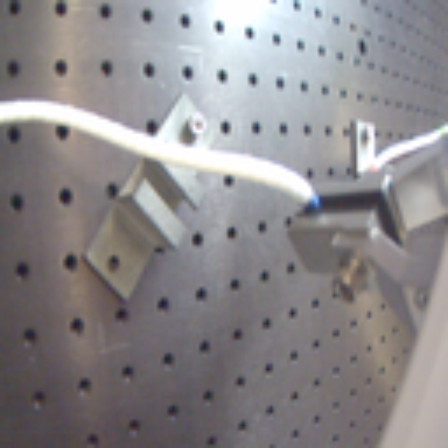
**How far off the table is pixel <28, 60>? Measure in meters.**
0.000

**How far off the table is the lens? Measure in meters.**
0.182

